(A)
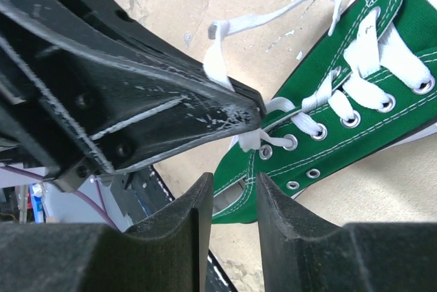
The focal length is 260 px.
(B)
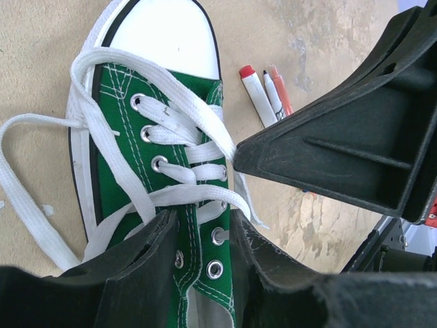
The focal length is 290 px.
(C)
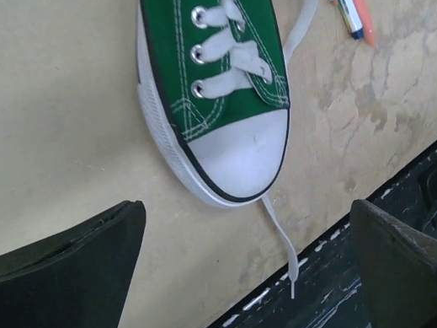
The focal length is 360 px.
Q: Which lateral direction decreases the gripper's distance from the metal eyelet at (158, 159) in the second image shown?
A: Left.
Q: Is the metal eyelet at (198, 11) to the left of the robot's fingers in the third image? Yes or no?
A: Yes.
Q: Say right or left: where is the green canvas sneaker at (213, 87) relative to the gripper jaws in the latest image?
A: Left.
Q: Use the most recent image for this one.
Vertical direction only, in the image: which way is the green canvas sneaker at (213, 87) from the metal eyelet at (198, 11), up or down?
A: Down.
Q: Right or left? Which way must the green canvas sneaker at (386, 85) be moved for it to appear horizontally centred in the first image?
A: Left.
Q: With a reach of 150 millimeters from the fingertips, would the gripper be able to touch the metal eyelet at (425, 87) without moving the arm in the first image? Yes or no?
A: Yes.
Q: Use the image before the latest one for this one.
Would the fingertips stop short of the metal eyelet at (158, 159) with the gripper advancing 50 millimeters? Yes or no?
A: No.
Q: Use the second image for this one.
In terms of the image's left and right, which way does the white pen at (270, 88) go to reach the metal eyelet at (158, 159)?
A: Left.
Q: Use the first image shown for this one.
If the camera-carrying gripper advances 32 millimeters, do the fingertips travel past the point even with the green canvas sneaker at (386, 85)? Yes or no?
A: Yes.
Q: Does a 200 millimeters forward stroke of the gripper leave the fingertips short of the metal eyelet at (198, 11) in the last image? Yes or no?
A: No.
